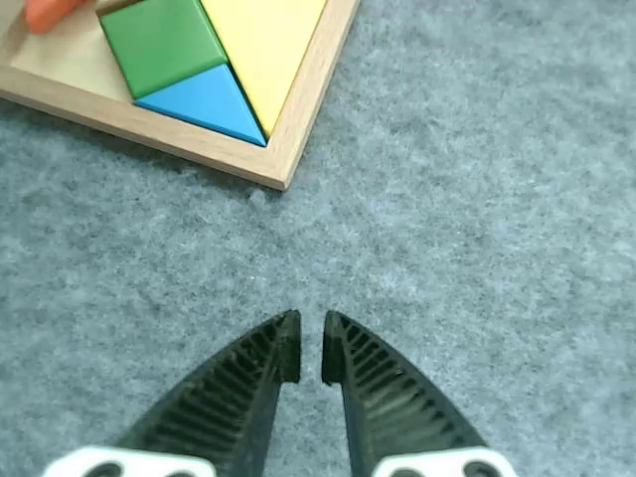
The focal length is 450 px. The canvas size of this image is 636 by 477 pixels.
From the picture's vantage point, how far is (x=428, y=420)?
8.5cm

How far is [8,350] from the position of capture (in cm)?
13.8

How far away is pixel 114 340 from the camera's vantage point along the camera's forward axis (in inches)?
5.50

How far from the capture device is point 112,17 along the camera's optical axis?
0.156 metres

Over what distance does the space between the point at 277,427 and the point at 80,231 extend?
90 millimetres

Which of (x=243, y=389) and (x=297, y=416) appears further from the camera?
(x=297, y=416)

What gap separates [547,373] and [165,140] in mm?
143

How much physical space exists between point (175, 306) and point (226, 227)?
0.099 feet

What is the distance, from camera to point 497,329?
0.475 feet

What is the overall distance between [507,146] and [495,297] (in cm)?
5.5

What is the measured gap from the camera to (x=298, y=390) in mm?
138

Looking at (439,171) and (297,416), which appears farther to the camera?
(439,171)

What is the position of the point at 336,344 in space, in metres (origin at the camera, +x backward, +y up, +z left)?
(-0.112, -0.026, -0.002)

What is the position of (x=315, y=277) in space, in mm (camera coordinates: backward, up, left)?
(-146, -13, 5)

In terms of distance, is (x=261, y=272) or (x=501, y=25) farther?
(x=501, y=25)

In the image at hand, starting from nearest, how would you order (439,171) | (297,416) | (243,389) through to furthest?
(243,389), (297,416), (439,171)

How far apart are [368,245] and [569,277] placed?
68mm

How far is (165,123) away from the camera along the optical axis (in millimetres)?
148

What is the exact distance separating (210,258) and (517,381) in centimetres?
10.5

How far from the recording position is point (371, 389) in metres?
0.093

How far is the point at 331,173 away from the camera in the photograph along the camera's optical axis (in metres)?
0.155

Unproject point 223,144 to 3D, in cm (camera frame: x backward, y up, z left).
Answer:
(-14.7, 3.1, 3.5)

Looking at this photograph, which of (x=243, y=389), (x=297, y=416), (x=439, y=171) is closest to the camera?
(x=243, y=389)
